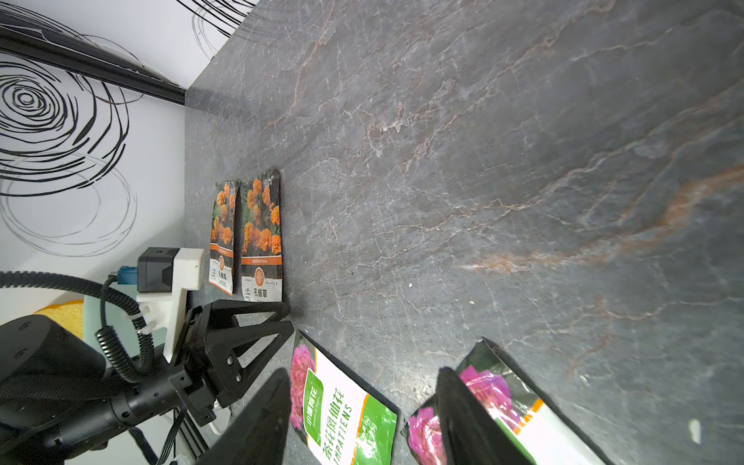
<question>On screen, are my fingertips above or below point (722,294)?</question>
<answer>The fingertips appear below point (722,294) in the picture.</answer>
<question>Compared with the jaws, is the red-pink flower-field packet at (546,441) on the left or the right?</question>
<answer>Easy: right.</answer>
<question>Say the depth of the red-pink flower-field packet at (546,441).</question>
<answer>The red-pink flower-field packet at (546,441) sits about 14.1 cm away.</answer>
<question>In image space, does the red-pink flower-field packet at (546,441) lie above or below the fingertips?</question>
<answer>In the frame, the red-pink flower-field packet at (546,441) is below the fingertips.</answer>
